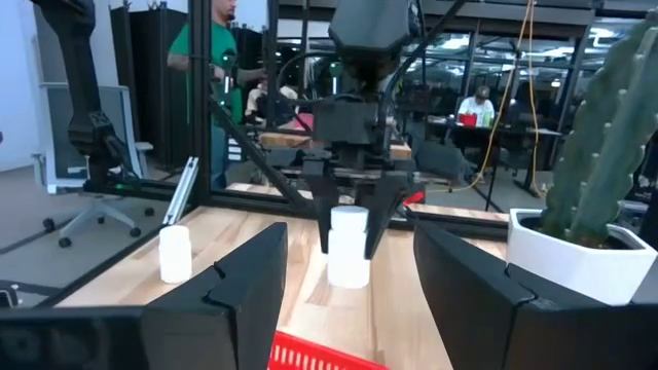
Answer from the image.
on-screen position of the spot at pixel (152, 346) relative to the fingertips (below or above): below
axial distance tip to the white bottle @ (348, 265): 179 millimeters
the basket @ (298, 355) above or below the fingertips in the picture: below
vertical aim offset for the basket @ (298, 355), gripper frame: down: 178 millimeters
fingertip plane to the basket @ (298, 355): 117 millimeters
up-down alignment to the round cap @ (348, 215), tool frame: down: 80 millimeters
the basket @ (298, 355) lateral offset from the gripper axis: left: 35 millimeters
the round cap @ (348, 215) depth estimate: 309 millimeters
